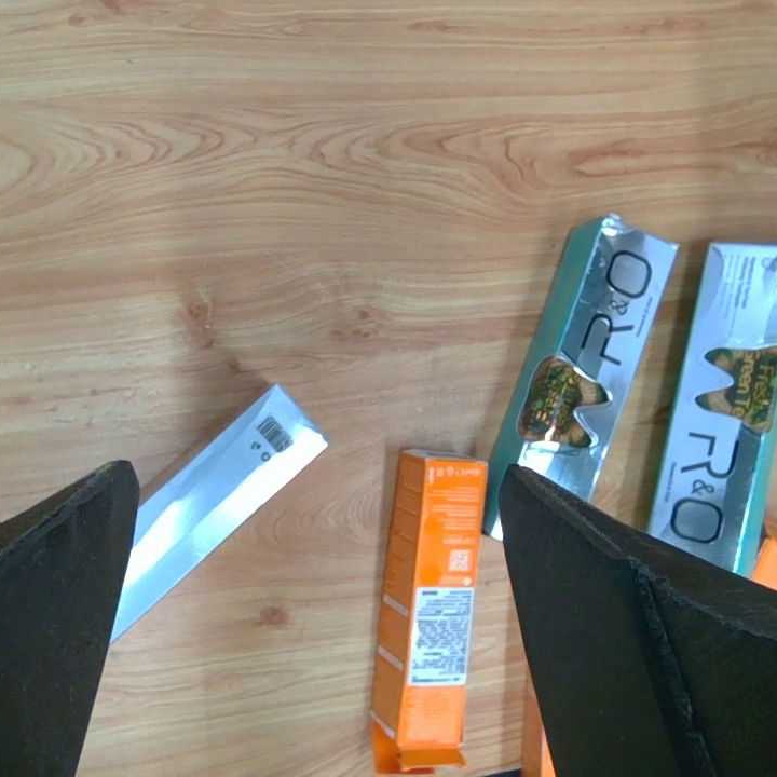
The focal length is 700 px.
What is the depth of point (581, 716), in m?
0.104
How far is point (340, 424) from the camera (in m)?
0.398
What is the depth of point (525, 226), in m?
0.413
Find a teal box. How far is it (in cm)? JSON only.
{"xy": [554, 440], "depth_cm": 37.6}
